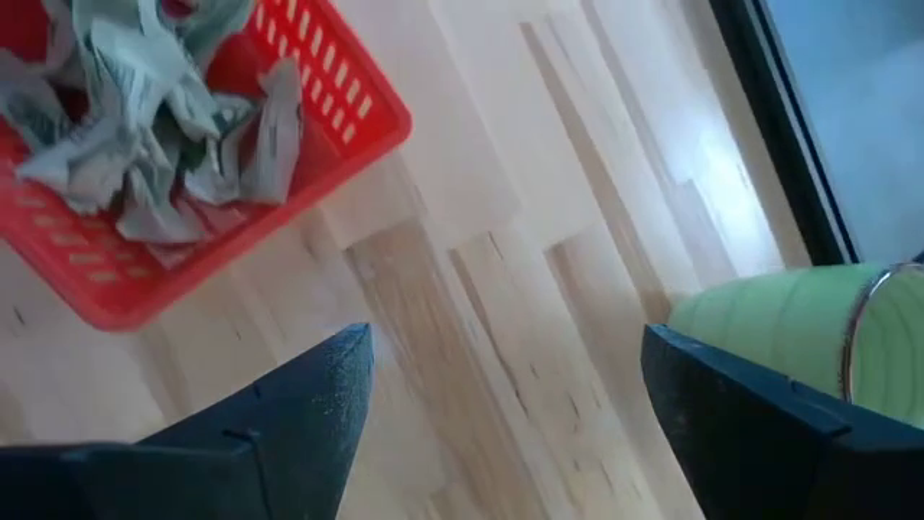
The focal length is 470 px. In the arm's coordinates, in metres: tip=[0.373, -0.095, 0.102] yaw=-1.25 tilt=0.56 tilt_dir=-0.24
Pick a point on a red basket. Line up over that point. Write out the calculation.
Red basket: at (101, 269)
Spot straight below the gripper: (412, 327)
Offset right in the image ≈ -0.107 m
Offset up in the image ≈ 0.019 m
Image right, in the arm's axes = (cos(yaw), sin(yaw)) = (cos(-1.25), sin(-1.25)) = (0.315, -0.949)
Image up, in the arm's axes = (-sin(yaw), cos(yaw)) = (0.949, 0.315)
Move = offset right × image right + offset up × image up = -0.107 × (0.315, -0.949) + 0.019 × (0.949, 0.315) = (-0.016, 0.108) m
Target = tip + move = (0.373, -0.095) + (-0.016, 0.108) = (0.357, 0.013) m
Distance to move = √((-0.016)² + 0.108²) = 0.109 m
Lined up before the move (within 0.02 m)? 0.109 ≥ 0.02, so no
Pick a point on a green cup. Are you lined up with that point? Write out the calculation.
Green cup: at (823, 324)
Spot straight below the gripper: (412, 327)
Offset right in the image ≈ 0.138 m
Offset up in the image ≈ 0.003 m
Image right, in the arm's axes = (cos(yaw), sin(yaw)) = (cos(-1.25), sin(-1.25)) = (0.315, -0.949)
Image up, in the arm's axes = (-sin(yaw), cos(yaw)) = (0.949, 0.315)
Move = offset right × image right + offset up × image up = 0.138 × (0.315, -0.949) + 0.003 × (0.949, 0.315) = (0.046, -0.130) m
Target = tip + move = (0.373, -0.095) + (0.046, -0.130) = (0.419, -0.225) m
Distance to move = √(0.046² + (-0.130)²) = 0.138 m
Lined up (within 0.02 m)? 0.138 ≥ 0.02, so no
